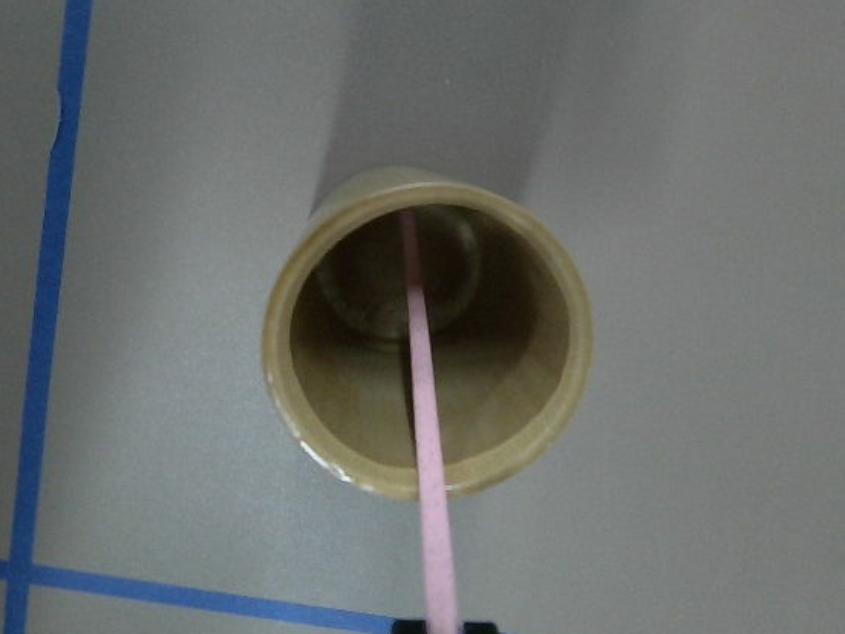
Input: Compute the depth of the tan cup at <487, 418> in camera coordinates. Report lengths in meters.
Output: approx. 0.208 meters
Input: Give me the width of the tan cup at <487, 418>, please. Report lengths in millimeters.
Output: approx. 85 millimeters
